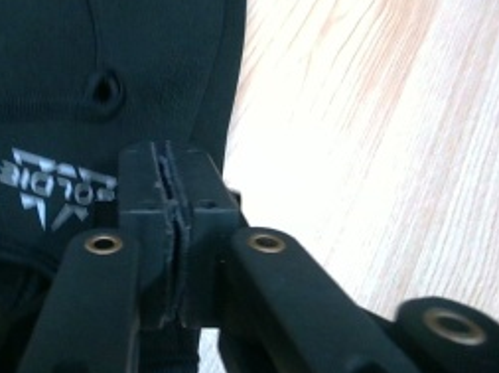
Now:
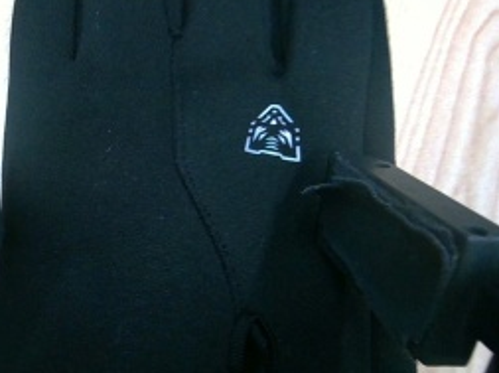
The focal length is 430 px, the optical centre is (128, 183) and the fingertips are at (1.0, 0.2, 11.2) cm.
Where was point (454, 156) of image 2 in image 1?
[304, 37]
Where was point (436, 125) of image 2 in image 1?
[296, 15]
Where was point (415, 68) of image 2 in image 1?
out of view
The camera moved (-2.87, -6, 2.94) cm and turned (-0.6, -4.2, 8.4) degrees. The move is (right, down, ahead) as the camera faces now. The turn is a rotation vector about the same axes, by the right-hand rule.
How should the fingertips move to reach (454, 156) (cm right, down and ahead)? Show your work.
In image 1: (304, 37)
Lens distortion: small
With the camera's turn undone = (304, 37) rotated by (0.6, 4.2, -8.4) degrees = (318, 0)
Shift in y = 0 - 156 = -156 px
Pixels from centre = 0 - 183 = -183 px
Depth = (focal length * move down - pixels from centre * move ahead) / shift = (430 * (-6) - (-183) * 2.94) / (-156) = (-2580 - (-538.02)) / (-156) = -2041.98 / (-156) = 13.1 cm
Right of the camera ~ 10.1 cm
Down from the camera ~ -0.8 cm
From the fingertips = (right, down, depth) - fingertips = (10.1, -0.8, 13.1) - (1.0, 0.2, 11.2) = (9.1, -1.0, 1.9) cm
Would the fingertips close on that exact spot? no
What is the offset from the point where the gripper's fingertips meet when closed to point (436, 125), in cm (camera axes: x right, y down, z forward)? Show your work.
In image 1: (296, 15)
Lens distortion: small
With the camera's turn undone = (296, 15) rotated by (0.6, 4.2, -8.4) degrees = (306, -21)
Shift in y = -21 - 125 = -146 px
Pixels from centre = -21 - 183 = -204 px
Depth = (focal length * move down - pixels from centre * move ahead) / shift = (430 * (-6) - (-204) * 2.94) / (-146) = (-2580 - (-599.76)) / (-146) = -1980.24 / (-146) = 13.6 cm
Right of the camera ~ 9.9 cm
Down from the camera ~ -1.9 cm
From the fingertips = (right, down, depth) - fingertips = (9.9, -1.9, 13.6) - (1.0, 0.2, 11.2) = (8.9, -2.1, 2.4) cm
Would the fingertips close on that exact spot? no
